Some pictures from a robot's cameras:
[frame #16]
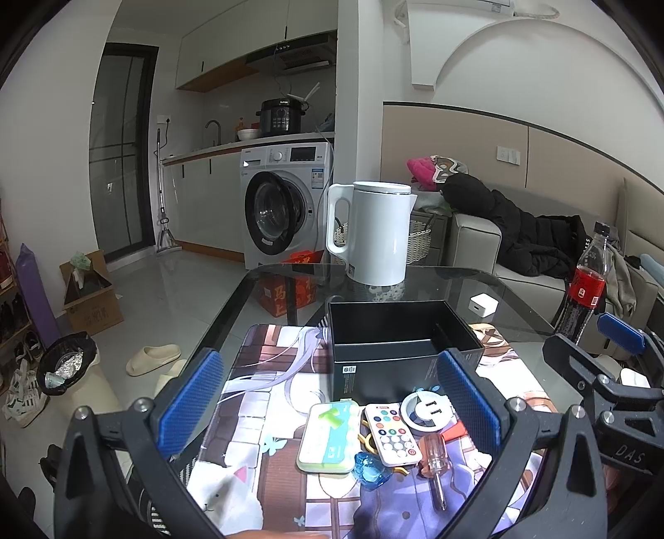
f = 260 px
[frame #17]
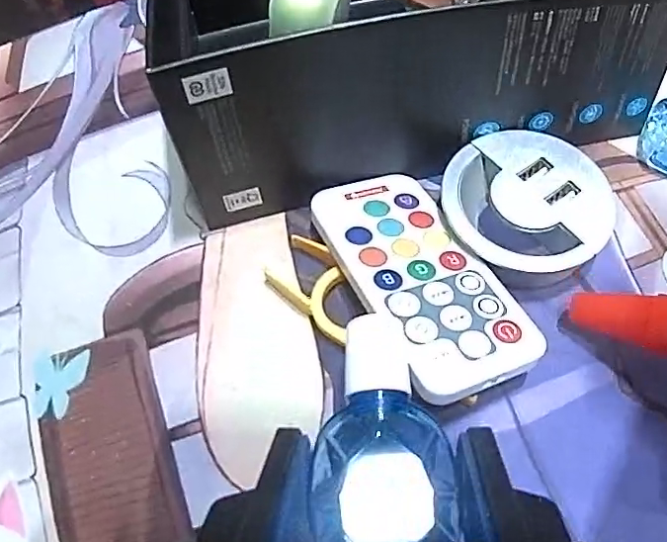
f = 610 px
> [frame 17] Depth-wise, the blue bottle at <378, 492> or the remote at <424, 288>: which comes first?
For the blue bottle at <378, 492> versus the remote at <424, 288>, closer to the camera is the blue bottle.
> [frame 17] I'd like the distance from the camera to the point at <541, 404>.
Relative to the camera, the point at <541, 404> sits at a depth of 17.0 cm.
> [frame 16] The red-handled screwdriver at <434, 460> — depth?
In camera coordinates, the red-handled screwdriver at <434, 460> has a depth of 17.7 cm.
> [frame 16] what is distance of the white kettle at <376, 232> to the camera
The white kettle at <376, 232> sits 53.2 cm from the camera.
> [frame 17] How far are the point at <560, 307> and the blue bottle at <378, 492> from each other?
The straight-line distance between the point at <560, 307> and the blue bottle at <378, 492> is 10.6 cm.
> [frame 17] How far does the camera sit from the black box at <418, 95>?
The black box at <418, 95> lies at roughly 18.1 cm from the camera.
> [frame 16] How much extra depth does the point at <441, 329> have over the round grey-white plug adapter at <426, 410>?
Compared with the round grey-white plug adapter at <426, 410>, the point at <441, 329> is farther from the lens by 11.6 cm.
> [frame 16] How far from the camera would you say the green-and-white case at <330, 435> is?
Seen from the camera, the green-and-white case at <330, 435> lies at a depth of 20.4 cm.
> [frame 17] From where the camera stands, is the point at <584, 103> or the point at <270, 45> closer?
Of the two, the point at <584, 103> and the point at <270, 45>, the one nearest the camera is the point at <270, 45>.
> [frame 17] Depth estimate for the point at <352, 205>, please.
The range from the camera to the point at <352, 205> is 19.8 cm.
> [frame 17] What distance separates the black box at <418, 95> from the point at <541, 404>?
The 3D distance between the black box at <418, 95> and the point at <541, 404> comes to 10.1 cm.
